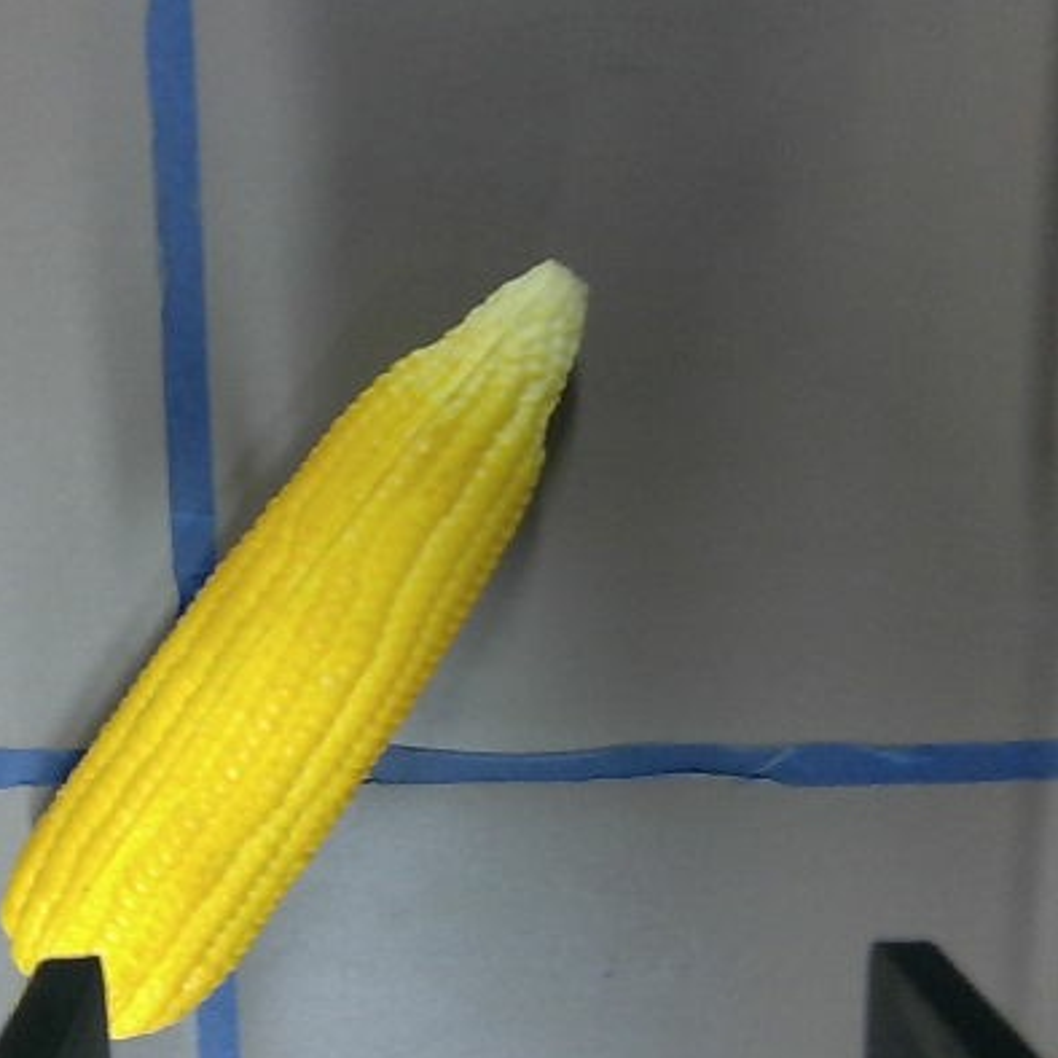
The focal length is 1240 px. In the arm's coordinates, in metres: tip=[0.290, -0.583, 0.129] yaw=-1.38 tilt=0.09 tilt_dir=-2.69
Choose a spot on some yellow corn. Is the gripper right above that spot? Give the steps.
Yellow corn: at (307, 664)
Going straight down, the gripper lands at: (429, 714)
Gap right in the image ≈ -0.025 m
Gap up in the image ≈ 0.015 m
Image right, in the arm's axes = (cos(yaw), sin(yaw)) = (cos(-1.38), sin(-1.38)) = (0.190, -0.982)
Image up, in the arm's axes = (-sin(yaw), cos(yaw)) = (0.982, 0.190)
Move = gap right · image right + gap up · image up = -0.025 · (0.190, -0.982) + 0.015 · (0.982, 0.190) = (0.010, 0.027) m
Goal = tip + move = (0.290, -0.583) + (0.010, 0.027) = (0.300, -0.556) m
Length of the move = √(0.010² + 0.027²) = 0.029 m
Lined up (within 0.02 m)? 0.029 ≥ 0.02, so no
